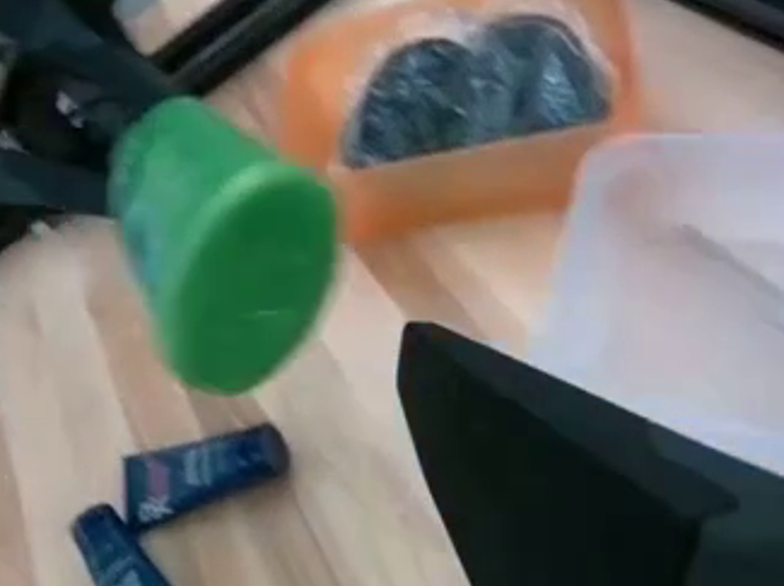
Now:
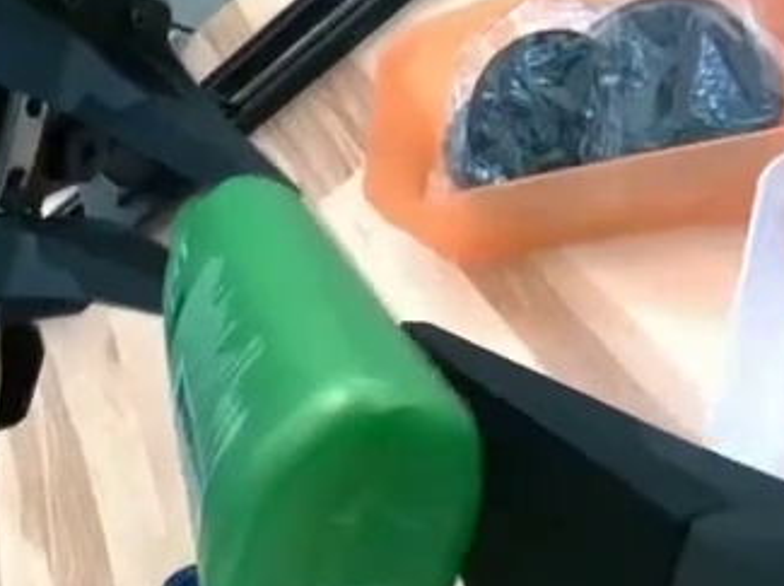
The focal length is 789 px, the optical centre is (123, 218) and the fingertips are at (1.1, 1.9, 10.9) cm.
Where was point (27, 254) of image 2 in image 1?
out of view
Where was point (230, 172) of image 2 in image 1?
[169, 96]
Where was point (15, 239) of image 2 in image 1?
out of view
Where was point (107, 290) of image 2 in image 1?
[60, 197]
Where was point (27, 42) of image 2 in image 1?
out of view
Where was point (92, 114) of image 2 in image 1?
[58, 54]
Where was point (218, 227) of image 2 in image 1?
[162, 123]
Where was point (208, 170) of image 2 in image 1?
[152, 97]
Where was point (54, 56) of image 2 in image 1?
[32, 2]
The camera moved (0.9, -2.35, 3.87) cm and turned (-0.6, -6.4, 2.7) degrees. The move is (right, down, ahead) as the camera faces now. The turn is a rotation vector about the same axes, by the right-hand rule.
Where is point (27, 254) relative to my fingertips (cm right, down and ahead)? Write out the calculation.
Same point in image 1: out of view, so can't triangulate
Depth ≈ 19.1 cm
Right of the camera = (x - centre x) * depth / focal length = (27 - 123) * 19.1 / 789 = -2.3 cm
Down from the camera = (y - centre y) * depth / focal length = (254 - 218) * 19.1 / 789 = 0.9 cm
From the fingertips = (right, down, depth) - fingertips = (-2.3, 0.9, 19.1) - (1.1, 1.9, 10.9) = (-3.4, -1.0, 8.2) cm
Between the fingers? no
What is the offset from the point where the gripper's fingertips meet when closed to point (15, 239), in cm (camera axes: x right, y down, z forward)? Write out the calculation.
Same point in image 1: out of view, so can't triangulate
Depth ≈ 19.1 cm
Right of the camera = (x - centre x) * depth / focal length = (15 - 123) * 19.1 / 789 = -2.6 cm
Down from the camera = (y - centre y) * depth / focal length = (239 - 218) * 19.1 / 789 = 0.5 cm
From the fingertips = (right, down, depth) - fingertips = (-2.6, 0.5, 19.1) - (1.1, 1.9, 10.9) = (-3.7, -1.4, 8.2) cm
Between the fingers? no
